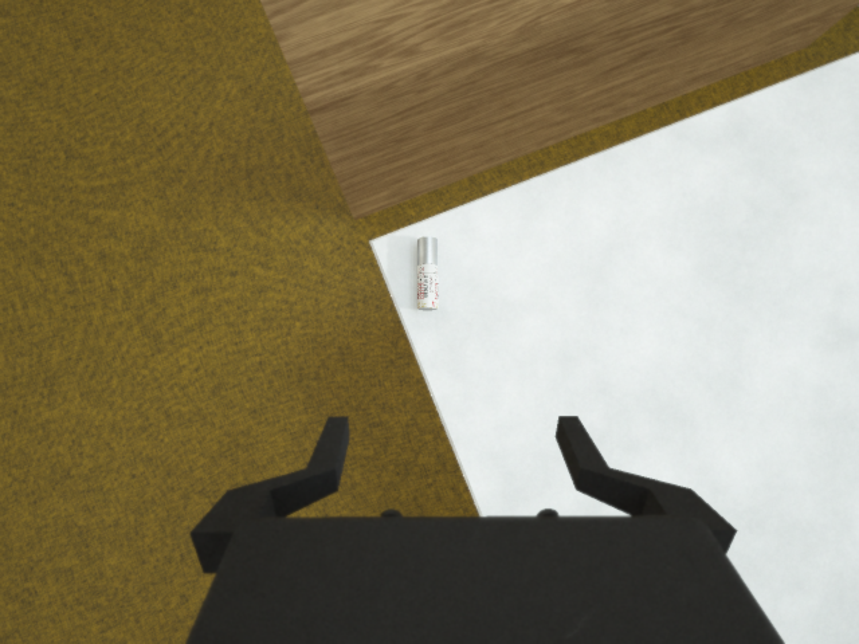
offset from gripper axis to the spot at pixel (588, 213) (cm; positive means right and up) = (11, 2)
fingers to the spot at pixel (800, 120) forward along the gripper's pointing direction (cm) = 25
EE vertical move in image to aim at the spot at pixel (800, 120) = up
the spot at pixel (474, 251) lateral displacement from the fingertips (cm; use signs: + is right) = 3
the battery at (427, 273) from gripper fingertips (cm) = 17
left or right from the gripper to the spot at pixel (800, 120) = right
